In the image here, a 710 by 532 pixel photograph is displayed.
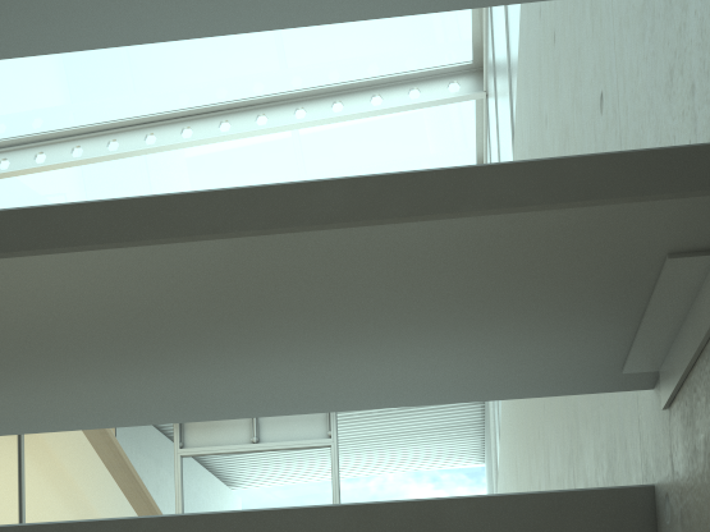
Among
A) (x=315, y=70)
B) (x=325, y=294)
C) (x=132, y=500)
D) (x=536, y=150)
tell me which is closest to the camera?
(x=325, y=294)

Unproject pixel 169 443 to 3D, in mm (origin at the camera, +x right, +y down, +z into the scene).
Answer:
(-2341, 2146, 13747)

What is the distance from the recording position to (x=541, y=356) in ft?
3.77

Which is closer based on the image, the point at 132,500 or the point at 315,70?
the point at 132,500

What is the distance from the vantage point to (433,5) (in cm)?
91

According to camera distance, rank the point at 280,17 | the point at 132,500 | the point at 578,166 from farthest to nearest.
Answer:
the point at 132,500, the point at 280,17, the point at 578,166

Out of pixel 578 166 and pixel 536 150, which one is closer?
pixel 578 166

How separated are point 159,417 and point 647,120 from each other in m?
0.64

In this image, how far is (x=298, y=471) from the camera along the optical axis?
528 inches

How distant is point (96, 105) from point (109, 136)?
35cm

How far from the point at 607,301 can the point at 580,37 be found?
108 cm

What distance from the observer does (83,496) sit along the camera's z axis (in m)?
3.66

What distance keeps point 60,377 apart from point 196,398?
155 millimetres

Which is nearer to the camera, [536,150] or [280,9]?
[280,9]

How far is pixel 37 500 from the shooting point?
3.27m

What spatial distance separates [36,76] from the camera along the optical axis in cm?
868

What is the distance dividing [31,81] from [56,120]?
0.55 meters

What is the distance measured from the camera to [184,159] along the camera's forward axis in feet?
32.8

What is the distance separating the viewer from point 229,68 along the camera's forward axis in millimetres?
8873

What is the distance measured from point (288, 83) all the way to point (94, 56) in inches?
57.4

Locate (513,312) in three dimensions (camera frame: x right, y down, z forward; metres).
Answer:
(0.15, 0.04, 1.03)

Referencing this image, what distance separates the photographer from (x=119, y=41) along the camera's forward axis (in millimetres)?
929

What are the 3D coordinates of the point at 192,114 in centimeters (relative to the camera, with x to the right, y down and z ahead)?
(-127, -111, 935)
